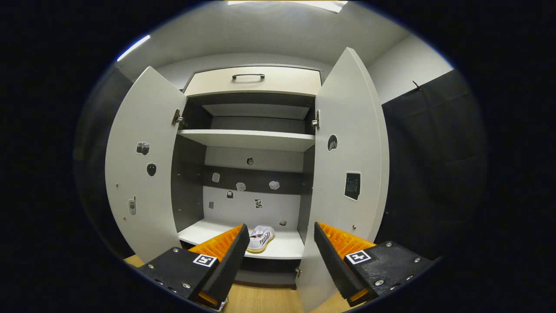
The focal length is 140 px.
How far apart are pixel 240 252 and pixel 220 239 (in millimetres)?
26

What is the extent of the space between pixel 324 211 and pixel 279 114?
516mm

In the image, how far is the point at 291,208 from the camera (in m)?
0.67

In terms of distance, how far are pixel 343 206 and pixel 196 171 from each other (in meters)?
0.63

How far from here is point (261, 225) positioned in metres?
0.62

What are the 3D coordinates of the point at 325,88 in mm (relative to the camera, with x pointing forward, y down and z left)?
(336, -235, -135)

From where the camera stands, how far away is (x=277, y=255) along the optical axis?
389 millimetres

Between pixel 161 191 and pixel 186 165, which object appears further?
pixel 186 165

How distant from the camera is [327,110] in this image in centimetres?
32.7

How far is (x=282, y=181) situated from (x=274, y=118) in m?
0.36

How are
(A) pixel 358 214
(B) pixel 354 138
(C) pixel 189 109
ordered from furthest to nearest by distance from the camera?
(C) pixel 189 109, (B) pixel 354 138, (A) pixel 358 214

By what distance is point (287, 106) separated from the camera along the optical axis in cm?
53.0

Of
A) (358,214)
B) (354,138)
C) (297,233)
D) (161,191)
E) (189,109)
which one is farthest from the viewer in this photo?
(297,233)

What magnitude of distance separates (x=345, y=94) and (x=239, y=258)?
0.33 metres

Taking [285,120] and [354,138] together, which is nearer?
[354,138]

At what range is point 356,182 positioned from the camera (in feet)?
0.61

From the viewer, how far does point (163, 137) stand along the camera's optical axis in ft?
1.09

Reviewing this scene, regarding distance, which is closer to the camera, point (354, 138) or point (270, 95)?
point (354, 138)

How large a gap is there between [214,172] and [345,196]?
2.109 ft

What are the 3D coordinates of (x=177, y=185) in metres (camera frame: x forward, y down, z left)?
(0.426, 0.113, 0.396)

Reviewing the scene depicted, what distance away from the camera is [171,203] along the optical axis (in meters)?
0.37

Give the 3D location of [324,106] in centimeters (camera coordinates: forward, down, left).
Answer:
(35.3, -17.3, -13.0)

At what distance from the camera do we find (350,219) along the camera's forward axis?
18.1cm
